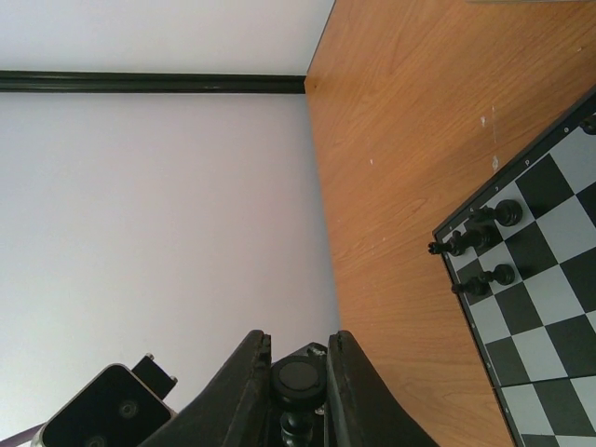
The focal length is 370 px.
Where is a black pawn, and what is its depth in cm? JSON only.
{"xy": [507, 213], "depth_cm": 25.0}
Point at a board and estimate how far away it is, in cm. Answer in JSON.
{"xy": [533, 325], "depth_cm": 24.7}
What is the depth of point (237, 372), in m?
0.065
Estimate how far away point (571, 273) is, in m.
0.219
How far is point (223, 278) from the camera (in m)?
0.690
